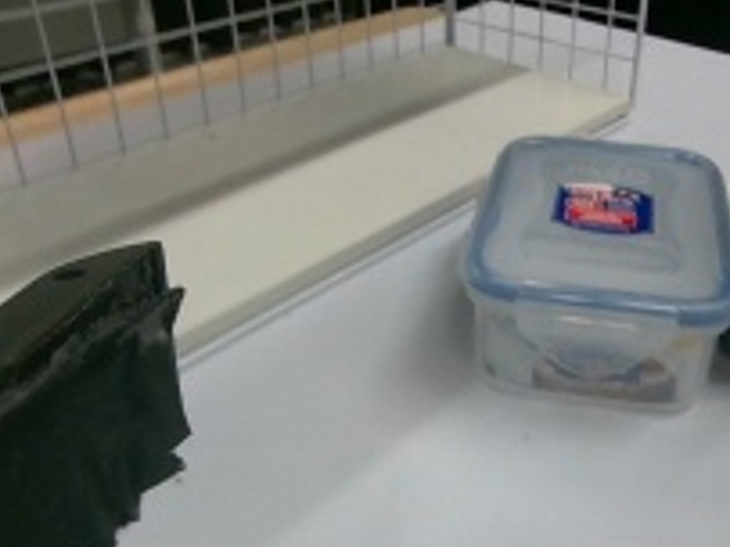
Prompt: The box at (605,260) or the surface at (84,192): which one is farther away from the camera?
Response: The surface at (84,192)

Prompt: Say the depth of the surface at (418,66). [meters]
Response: 0.522 m

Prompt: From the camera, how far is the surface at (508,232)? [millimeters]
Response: 270 mm

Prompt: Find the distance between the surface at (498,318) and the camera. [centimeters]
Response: 25.3 cm

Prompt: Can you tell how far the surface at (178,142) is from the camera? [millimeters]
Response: 436 mm

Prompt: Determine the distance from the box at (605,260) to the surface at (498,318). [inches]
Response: 1.6 in

